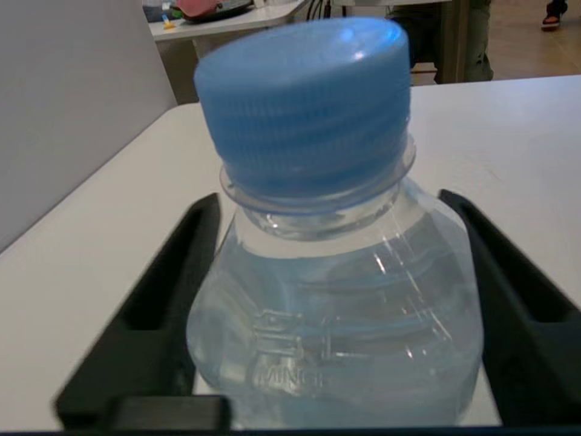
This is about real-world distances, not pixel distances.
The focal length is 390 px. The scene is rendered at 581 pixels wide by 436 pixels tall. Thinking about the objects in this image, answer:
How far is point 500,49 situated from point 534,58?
286 mm

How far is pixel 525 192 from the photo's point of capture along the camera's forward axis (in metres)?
0.291

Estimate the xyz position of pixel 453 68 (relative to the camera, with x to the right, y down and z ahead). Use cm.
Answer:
(68.9, -62.9, 162.6)

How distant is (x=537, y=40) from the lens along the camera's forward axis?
245.8cm

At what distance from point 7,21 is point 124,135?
0.165m

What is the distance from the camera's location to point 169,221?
1.159 ft

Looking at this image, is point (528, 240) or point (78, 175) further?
point (78, 175)

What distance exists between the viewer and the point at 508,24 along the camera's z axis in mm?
2820

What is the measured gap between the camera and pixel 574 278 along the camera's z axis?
0.729 ft

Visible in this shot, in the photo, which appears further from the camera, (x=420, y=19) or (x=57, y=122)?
(x=420, y=19)

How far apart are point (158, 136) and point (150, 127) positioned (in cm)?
4.1

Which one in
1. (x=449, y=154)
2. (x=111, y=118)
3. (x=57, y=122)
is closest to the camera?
(x=449, y=154)

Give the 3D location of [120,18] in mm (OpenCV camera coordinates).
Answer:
(-208, -245, 486)

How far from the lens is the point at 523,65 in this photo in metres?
2.171

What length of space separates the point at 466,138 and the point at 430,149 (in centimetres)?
4.0

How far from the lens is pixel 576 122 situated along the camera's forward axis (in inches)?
14.05

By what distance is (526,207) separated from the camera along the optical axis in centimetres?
27.9
